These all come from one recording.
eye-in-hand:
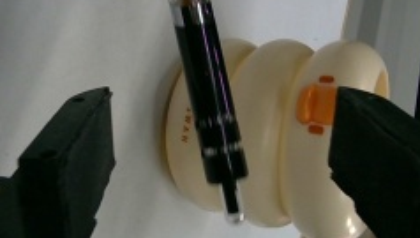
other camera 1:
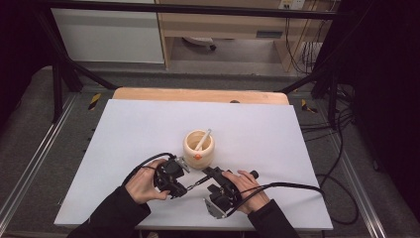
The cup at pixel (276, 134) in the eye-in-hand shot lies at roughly 172 mm from the camera.
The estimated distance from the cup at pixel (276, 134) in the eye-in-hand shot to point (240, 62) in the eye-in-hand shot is 47 mm.
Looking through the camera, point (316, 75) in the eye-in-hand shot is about 168 mm away.
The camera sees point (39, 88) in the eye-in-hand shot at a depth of 139 mm.
